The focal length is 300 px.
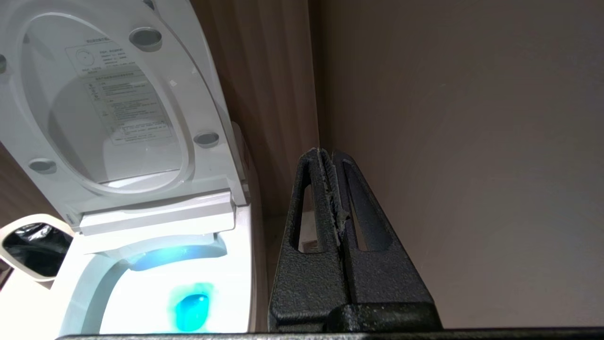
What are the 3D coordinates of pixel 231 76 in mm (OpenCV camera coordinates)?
(-170, -233, 739)

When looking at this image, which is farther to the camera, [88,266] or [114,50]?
[88,266]

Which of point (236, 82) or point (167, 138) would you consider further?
point (236, 82)

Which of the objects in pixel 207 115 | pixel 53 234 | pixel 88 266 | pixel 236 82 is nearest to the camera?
pixel 207 115

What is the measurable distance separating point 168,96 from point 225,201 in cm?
24.2

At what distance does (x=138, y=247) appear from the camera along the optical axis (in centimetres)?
62.9

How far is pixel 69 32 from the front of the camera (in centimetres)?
49.2

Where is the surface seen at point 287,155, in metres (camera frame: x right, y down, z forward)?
(-0.044, -0.051, 0.954)

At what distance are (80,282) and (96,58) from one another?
1.389 feet

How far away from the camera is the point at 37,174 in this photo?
54.4cm

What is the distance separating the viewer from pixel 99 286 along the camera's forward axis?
24.62 inches

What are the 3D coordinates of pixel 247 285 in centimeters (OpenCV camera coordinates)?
(-9.8, 20.4, 54.1)

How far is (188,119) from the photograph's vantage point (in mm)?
519

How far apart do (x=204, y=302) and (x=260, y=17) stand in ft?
2.244

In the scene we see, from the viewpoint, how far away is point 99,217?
62.7 centimetres

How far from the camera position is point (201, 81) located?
1.591 feet

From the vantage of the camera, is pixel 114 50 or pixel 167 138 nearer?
pixel 114 50

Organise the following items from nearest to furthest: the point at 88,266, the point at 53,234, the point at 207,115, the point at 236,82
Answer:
1. the point at 207,115
2. the point at 88,266
3. the point at 236,82
4. the point at 53,234

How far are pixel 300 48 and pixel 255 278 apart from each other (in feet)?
1.694

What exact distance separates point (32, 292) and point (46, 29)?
99.7 centimetres

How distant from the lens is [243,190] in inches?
25.93

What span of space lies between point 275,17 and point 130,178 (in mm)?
474

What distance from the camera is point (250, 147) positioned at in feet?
2.978
